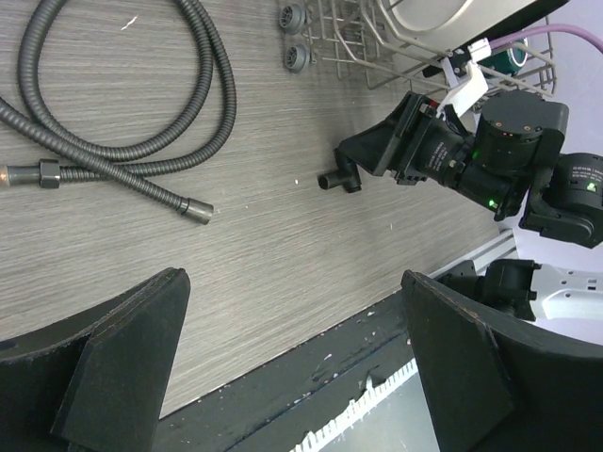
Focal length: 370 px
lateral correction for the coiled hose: Left.
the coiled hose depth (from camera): 30.0 centimetres.
